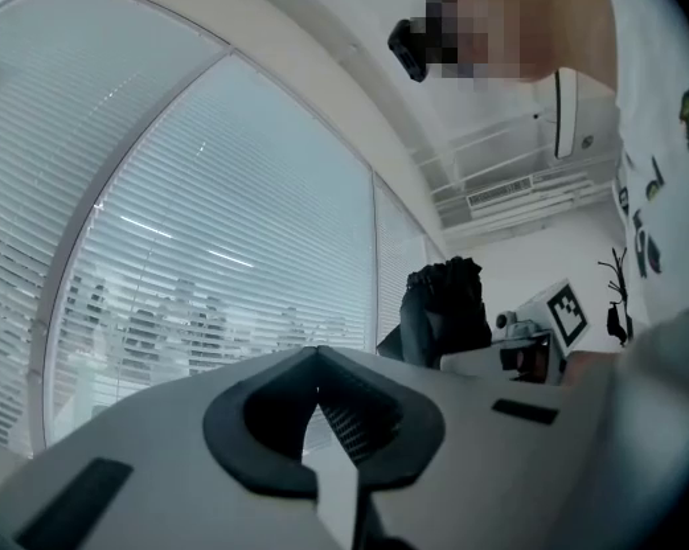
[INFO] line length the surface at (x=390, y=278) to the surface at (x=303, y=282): 26.5 in
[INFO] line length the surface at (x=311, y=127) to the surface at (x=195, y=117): 24.0 in
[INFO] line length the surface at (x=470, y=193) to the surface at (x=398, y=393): 141.6 in
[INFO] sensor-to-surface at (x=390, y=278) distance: 47.1 in
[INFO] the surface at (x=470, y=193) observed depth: 109.5 in
